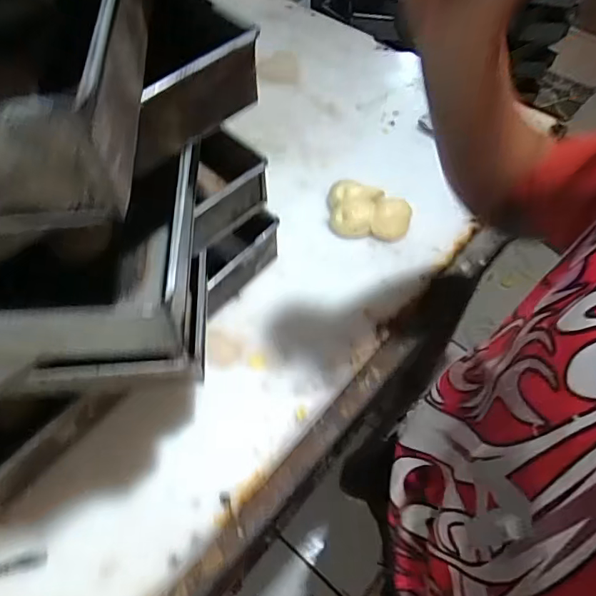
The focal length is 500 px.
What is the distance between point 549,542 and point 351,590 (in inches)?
44.75

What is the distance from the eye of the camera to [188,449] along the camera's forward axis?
49.7 cm

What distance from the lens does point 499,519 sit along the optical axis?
11.77 inches

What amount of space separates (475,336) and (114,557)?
134.1 cm

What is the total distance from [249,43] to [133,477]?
1.300 feet

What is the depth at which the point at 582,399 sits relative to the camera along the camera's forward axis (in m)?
0.247

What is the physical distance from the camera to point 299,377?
54.0 cm

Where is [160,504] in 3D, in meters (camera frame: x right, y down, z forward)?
(-0.131, 0.197, 0.473)

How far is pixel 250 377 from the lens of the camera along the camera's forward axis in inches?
21.22

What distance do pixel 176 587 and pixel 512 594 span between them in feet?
0.962

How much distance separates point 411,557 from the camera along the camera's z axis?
1.469ft

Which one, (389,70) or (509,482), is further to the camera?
(389,70)

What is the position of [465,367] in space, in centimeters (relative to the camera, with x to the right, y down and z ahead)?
(13.3, 5.6, 39.8)

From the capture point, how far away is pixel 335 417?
0.529 metres

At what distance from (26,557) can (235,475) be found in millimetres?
197

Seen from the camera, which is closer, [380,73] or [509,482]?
[509,482]

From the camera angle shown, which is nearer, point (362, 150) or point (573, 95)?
point (362, 150)

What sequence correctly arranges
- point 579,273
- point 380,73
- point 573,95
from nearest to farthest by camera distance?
1. point 579,273
2. point 380,73
3. point 573,95

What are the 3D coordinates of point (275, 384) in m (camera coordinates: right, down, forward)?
(-0.025, 0.093, 0.537)

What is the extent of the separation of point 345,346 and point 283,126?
1.236ft

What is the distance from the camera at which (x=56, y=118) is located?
192 millimetres

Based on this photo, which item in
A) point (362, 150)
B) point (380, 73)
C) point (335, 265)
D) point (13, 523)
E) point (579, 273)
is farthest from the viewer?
point (380, 73)

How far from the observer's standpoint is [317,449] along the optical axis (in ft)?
1.689
